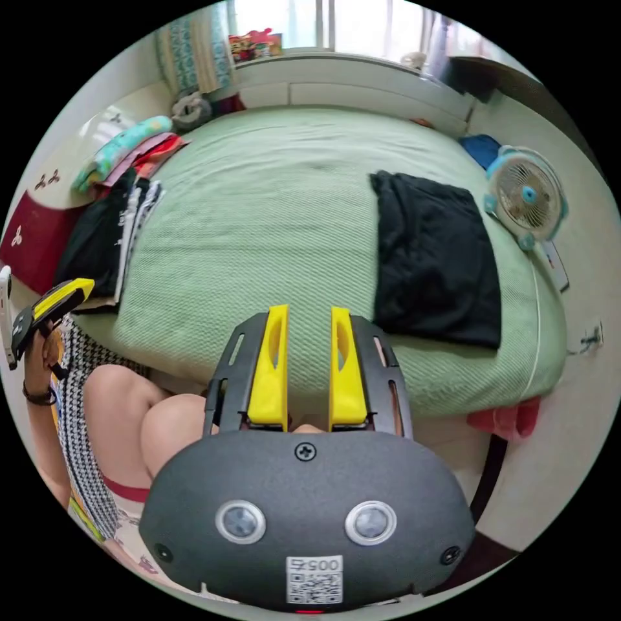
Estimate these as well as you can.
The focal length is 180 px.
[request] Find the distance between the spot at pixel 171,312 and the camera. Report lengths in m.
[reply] about 0.279 metres
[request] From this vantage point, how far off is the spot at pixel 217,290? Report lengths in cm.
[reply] about 28.4 centimetres
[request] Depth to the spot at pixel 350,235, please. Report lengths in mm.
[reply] about 305 millimetres
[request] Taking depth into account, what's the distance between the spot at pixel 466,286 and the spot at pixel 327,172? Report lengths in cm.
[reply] about 40.9 centimetres
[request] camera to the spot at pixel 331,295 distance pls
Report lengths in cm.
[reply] about 27.3 centimetres
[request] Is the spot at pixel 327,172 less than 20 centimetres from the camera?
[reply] no
